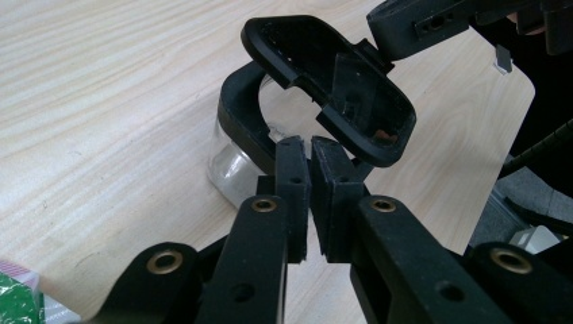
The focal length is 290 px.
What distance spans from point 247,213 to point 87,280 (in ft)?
0.419

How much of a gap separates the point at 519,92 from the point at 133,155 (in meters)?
0.440

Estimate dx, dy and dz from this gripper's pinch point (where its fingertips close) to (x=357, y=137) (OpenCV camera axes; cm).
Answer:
(1.9, -1.2, 0.8)

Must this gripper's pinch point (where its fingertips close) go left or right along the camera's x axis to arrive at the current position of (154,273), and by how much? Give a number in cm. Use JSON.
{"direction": "left", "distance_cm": 3.5}

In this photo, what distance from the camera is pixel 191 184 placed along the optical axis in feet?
0.606

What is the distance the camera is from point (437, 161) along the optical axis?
0.267 m

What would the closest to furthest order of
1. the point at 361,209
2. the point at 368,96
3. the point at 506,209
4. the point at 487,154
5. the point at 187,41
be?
the point at 361,209
the point at 368,96
the point at 187,41
the point at 487,154
the point at 506,209

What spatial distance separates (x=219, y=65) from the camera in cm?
23.1

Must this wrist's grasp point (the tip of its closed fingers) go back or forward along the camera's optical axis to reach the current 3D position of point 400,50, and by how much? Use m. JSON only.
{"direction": "forward", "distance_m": 0.026}

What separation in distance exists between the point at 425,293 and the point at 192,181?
0.161 m

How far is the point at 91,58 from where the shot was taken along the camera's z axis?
19.8 cm

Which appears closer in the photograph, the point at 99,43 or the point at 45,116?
the point at 45,116

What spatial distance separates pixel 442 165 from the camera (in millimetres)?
267

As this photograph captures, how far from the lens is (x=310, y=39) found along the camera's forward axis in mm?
137

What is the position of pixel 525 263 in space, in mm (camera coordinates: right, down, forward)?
(47, 20, 58)

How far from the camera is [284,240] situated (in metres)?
0.064

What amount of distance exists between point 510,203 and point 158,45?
4.605 feet

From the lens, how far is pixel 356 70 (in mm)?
140

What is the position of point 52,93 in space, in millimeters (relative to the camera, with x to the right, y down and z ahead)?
(-145, -42, 180)

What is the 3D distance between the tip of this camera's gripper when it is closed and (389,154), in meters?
0.035

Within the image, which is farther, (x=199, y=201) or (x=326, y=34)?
(x=199, y=201)

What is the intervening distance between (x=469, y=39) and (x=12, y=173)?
0.480m

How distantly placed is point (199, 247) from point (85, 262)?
57 mm

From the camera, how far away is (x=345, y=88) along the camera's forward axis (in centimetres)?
13.3

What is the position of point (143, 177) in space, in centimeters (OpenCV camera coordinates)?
(-8.6, 0.9, 17.7)

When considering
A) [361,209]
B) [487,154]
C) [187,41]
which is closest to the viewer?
[361,209]
